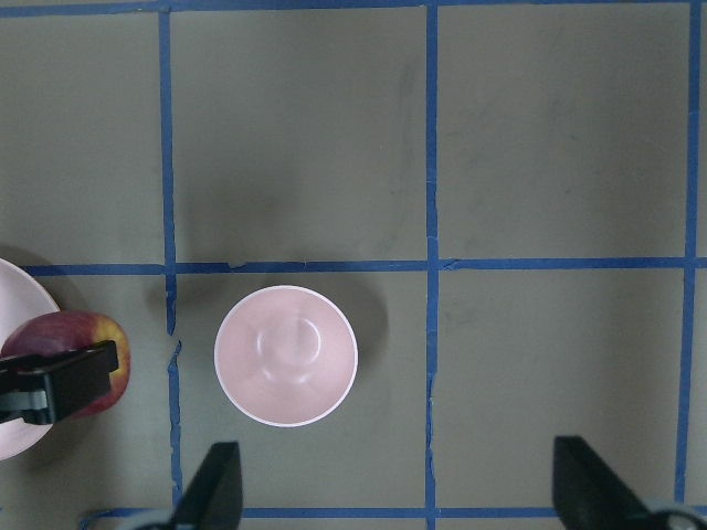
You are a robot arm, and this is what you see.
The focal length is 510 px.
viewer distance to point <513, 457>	48.1 cm
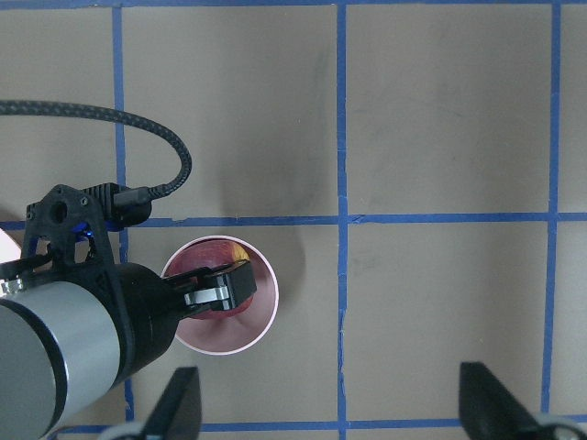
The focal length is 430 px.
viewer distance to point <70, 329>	20.7 cm
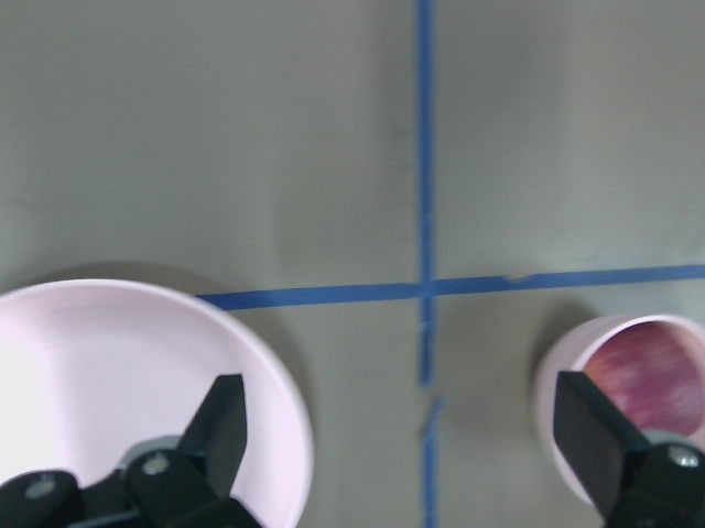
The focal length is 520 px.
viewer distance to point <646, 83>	32.0 cm
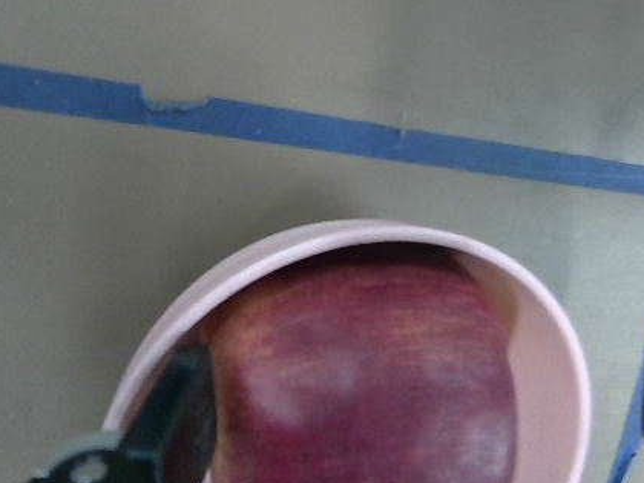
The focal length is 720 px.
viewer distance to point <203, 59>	18.0 cm
